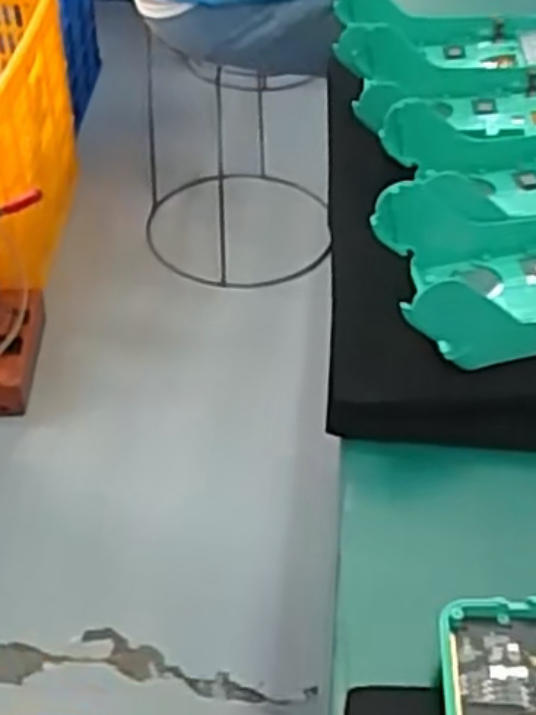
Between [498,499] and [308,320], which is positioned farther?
[308,320]

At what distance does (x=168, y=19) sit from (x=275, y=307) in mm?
532

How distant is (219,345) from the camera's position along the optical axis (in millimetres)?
1616

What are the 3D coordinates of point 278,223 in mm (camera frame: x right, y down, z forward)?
(19, -252, 1755)

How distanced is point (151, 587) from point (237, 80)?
1.27m

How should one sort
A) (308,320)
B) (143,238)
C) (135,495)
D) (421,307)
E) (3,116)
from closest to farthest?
1. (421,307)
2. (3,116)
3. (135,495)
4. (308,320)
5. (143,238)

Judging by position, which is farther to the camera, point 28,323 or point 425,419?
point 28,323

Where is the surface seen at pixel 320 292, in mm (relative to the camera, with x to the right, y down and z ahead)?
(93, -116, 1656)

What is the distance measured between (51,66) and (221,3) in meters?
0.47

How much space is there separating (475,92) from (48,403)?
42.37 inches

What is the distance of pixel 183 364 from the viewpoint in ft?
5.26

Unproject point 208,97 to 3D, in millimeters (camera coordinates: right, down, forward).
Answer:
(-137, -591, 2091)

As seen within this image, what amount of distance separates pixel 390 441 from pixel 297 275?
1.24 m

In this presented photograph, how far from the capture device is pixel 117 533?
1.46 meters

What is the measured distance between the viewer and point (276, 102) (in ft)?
7.45

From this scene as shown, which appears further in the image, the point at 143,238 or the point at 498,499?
the point at 143,238

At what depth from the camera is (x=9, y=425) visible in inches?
57.88

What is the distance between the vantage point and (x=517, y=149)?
21.00 inches

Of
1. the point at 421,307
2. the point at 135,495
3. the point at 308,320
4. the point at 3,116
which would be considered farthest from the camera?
the point at 308,320

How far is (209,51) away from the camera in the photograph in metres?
1.39

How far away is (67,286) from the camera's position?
1.70 meters

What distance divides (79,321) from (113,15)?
113.2 cm

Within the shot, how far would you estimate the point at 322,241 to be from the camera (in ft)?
5.66
